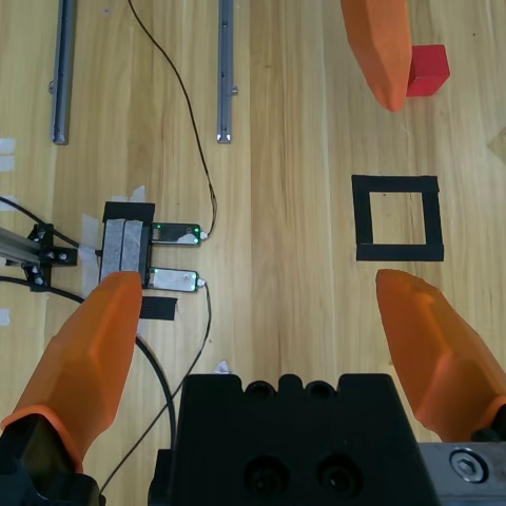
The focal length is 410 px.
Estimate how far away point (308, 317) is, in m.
0.46
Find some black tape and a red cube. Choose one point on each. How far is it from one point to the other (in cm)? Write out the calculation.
Black tape: at (364, 185), depth ≈ 48.3 cm
Red cube: at (429, 71), depth ≈ 46.4 cm
Gap in the image plane ≈ 14.4 cm
Depth gap = 48.3 - 46.4 = 1.9 cm
Distance = √(gap in the image plane² + depth gap²) = √(14.4² + 1.9²) = 14.5 cm
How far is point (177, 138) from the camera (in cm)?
48.2
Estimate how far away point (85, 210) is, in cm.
46.5
